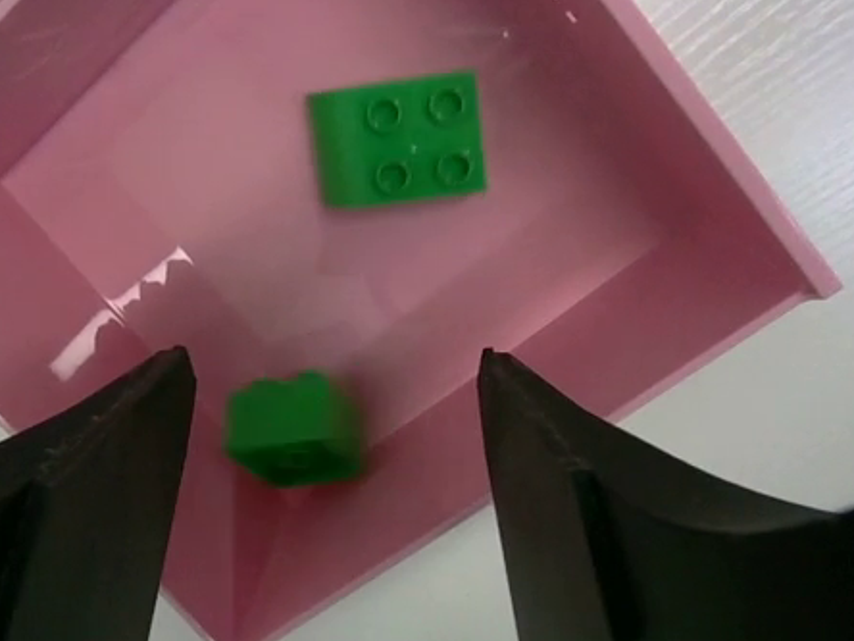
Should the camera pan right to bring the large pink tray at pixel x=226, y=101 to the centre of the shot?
No
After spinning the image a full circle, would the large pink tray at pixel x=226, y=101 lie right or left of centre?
Left
